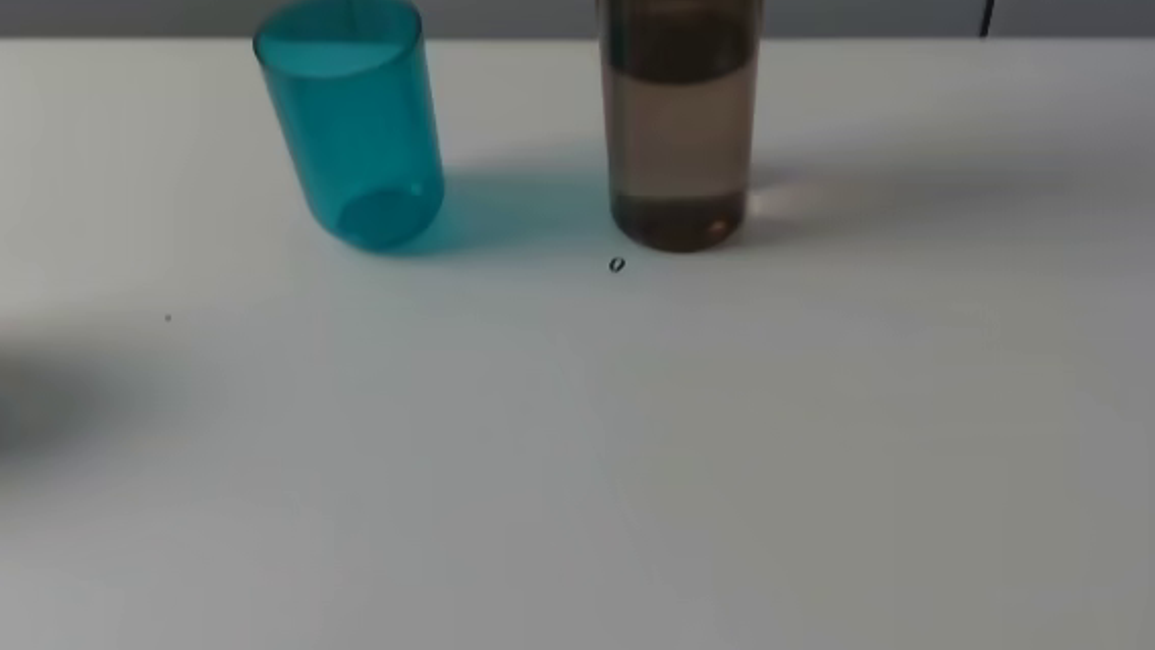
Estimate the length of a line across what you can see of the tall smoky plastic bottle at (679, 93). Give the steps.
Actual span ≈ 5.9 cm
Edges: (603, 93), (754, 93)
Span in the image = 754 - 603 = 151 px
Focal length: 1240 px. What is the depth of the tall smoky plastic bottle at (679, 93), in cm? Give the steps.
Depth = focal length · actual span / span in the image = 1240 · 5.9 / 151 = 48.5 cm
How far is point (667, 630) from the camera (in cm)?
40.7
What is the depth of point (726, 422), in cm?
46.9
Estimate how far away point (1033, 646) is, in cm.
39.5
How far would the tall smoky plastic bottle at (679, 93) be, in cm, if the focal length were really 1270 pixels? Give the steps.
Depth = focal length · actual span / span in the image = 1270 · 5.9 / 151 = 49.6 cm
